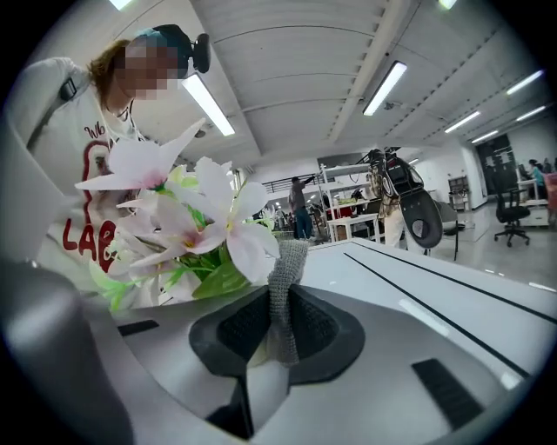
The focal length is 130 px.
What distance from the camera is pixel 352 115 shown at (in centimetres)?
221.1

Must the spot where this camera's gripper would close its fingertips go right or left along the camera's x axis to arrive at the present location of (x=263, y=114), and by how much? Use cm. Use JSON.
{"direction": "left", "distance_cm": 32.5}

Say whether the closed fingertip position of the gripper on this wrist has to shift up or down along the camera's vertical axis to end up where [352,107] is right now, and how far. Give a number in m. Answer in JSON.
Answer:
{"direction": "up", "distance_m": 2.204}

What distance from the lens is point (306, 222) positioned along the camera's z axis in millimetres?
3314

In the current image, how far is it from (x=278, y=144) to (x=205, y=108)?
222.5 cm

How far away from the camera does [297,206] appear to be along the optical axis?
3296 mm

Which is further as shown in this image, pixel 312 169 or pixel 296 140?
pixel 312 169

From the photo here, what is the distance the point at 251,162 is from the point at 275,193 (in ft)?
6.34

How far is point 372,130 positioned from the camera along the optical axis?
2.77 m

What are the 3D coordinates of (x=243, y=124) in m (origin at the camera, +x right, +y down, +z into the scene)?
(-0.678, -1.747, 2.006)

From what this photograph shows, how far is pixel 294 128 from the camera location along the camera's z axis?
8.609 ft

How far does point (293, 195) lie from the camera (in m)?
3.28

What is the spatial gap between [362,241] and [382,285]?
295 millimetres

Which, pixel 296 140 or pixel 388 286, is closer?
pixel 388 286

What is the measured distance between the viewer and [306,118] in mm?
2341

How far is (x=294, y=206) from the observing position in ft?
10.99

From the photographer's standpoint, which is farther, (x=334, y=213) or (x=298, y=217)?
(x=298, y=217)

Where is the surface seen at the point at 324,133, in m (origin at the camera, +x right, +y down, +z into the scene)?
(1.125, -2.296, 2.955)

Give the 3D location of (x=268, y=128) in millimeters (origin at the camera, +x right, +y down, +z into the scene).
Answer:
(-270, -2030, 2498)

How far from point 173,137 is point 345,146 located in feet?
14.15

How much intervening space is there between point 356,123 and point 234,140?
2.98 meters

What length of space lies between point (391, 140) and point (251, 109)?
422.3 centimetres

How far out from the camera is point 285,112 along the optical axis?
6.890ft

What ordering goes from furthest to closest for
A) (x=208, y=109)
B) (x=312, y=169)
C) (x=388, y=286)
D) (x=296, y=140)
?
(x=312, y=169) > (x=296, y=140) > (x=208, y=109) > (x=388, y=286)

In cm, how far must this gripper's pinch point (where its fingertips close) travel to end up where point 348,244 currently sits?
41.8

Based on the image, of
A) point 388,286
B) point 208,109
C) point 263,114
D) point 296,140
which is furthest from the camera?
point 296,140

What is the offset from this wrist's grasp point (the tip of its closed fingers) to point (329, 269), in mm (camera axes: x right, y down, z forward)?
(122, 63, 186)
